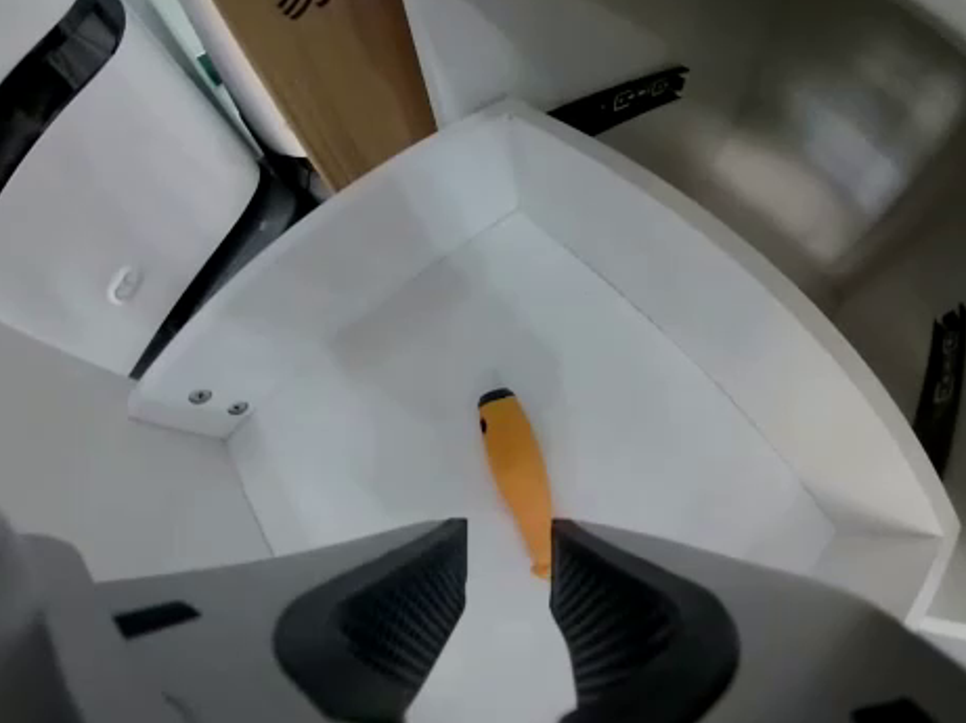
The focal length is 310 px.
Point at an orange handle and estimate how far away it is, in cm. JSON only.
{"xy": [514, 480], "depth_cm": 15.1}
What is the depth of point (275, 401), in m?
0.18
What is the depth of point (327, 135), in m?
0.22
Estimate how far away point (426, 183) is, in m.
0.16
